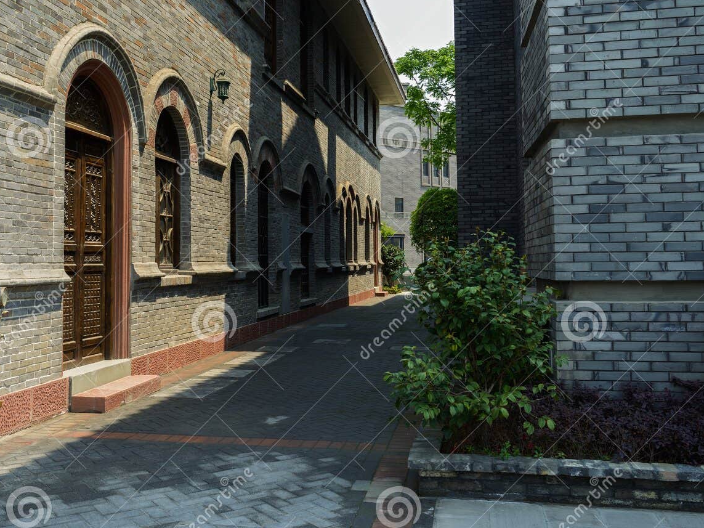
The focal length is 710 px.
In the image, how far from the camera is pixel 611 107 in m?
5.57

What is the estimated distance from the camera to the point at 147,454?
238 inches

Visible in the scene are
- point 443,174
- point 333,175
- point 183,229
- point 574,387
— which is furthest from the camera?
point 443,174

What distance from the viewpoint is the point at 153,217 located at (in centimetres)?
961

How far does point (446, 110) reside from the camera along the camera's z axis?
26335mm

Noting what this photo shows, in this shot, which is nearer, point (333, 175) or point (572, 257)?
point (572, 257)

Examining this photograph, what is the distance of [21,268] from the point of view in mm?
6746

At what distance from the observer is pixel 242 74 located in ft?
44.0

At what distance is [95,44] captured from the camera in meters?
8.08

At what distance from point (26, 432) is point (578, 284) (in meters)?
5.25

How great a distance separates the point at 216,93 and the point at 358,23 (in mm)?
11704

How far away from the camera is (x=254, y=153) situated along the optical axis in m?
14.1

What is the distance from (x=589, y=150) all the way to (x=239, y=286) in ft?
28.8

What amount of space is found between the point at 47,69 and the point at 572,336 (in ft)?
18.8

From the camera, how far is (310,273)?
64.3ft

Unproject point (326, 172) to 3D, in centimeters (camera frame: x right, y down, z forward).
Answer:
(-79, -277, 2121)

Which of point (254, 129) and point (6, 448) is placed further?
point (254, 129)

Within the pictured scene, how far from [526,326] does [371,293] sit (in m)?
25.4

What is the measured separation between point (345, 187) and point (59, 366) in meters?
17.8

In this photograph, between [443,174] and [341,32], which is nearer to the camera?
[341,32]

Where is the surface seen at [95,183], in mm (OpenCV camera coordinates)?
(-3184, -992, 8546)

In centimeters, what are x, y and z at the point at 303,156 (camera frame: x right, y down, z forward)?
(-127, -281, 1840)

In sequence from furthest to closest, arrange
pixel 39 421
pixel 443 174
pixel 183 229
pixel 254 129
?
pixel 443 174
pixel 254 129
pixel 183 229
pixel 39 421
